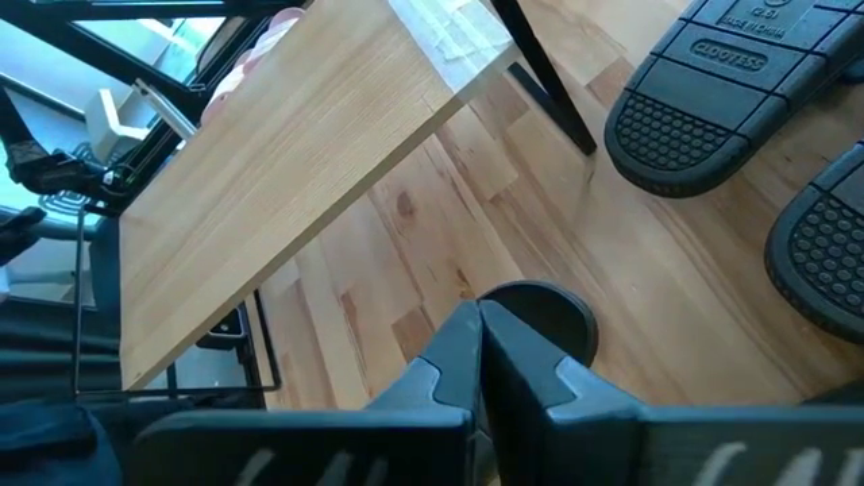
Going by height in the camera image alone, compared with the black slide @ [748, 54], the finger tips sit lower.
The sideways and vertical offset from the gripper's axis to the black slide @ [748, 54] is 0.16 m to the right and 0.07 m up.
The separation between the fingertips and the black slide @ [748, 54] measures 0.24 m.
